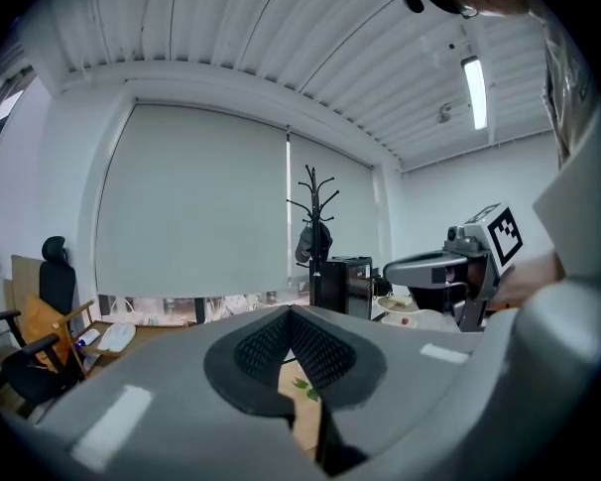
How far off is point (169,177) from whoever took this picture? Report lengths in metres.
0.96

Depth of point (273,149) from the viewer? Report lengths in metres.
1.51

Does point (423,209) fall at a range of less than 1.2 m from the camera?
No.

